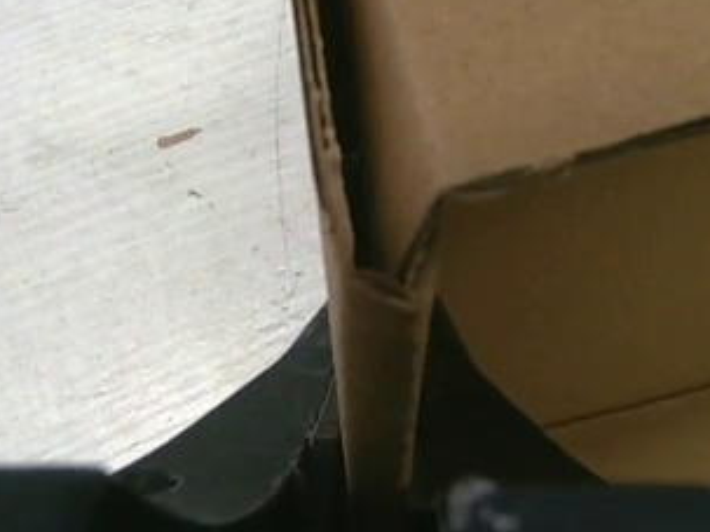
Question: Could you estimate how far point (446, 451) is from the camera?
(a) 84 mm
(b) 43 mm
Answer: (a)

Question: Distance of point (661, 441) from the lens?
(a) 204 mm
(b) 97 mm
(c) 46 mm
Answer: (a)

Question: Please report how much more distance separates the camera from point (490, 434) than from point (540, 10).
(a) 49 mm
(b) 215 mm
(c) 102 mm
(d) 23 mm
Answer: (d)

